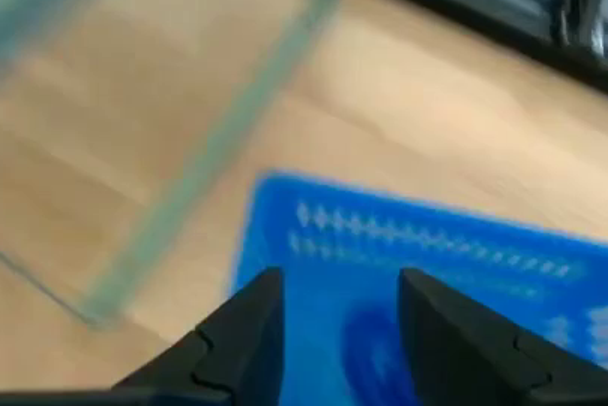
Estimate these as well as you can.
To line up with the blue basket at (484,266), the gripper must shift right.
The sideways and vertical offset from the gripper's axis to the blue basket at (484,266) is 6.8 centimeters to the right and 4.2 centimeters down.
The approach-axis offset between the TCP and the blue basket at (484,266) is 9.2 centimeters.
